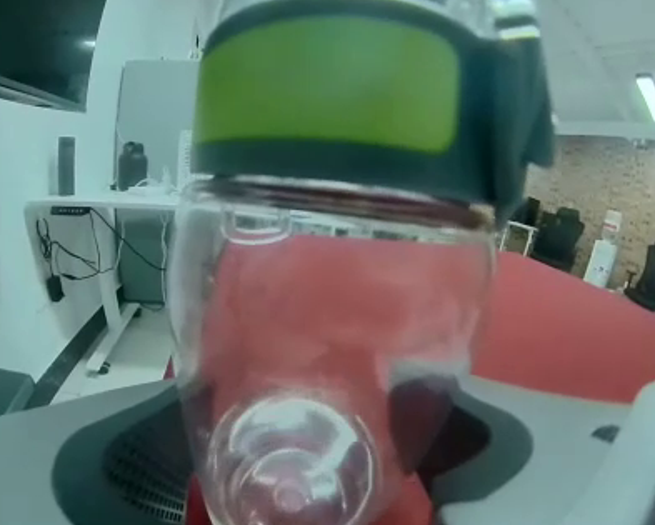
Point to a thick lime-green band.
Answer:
[327, 87]

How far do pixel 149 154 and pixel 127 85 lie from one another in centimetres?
43.0

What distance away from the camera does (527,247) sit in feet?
12.762

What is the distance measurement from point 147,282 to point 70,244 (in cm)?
60.5

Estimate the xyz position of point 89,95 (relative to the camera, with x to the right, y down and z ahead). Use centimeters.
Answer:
(-106.7, -76.3, 71.0)

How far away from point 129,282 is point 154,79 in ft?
4.007

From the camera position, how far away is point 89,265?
2.911 feet

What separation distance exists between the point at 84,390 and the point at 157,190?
89.0 cm

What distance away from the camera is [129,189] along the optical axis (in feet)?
2.674

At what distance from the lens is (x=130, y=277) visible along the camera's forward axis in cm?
127.6

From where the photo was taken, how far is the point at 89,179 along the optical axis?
868 millimetres

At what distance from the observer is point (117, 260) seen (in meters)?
1.207

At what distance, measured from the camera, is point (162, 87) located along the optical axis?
102.1 centimetres

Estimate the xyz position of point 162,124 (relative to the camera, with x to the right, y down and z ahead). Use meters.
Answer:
(-0.891, -0.763, 1.092)

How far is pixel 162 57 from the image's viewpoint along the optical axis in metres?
1.272
